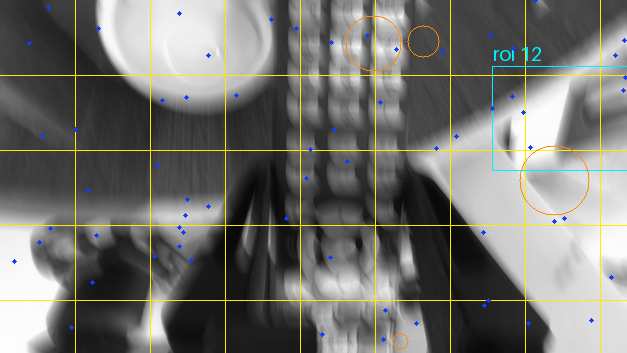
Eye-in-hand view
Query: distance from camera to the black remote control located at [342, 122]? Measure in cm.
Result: 11.0 centimetres
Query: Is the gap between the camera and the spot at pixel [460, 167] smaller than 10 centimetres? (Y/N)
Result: N
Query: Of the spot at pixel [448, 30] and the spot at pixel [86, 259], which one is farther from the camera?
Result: the spot at pixel [86, 259]
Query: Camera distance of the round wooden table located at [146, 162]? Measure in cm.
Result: 18.9 centimetres
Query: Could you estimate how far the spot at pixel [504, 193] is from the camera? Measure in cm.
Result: 19.6 centimetres
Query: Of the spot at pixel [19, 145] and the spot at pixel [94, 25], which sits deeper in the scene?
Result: the spot at pixel [94, 25]
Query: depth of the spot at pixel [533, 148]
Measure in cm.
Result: 33.9 centimetres
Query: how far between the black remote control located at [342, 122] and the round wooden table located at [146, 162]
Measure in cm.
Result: 13.4 centimetres
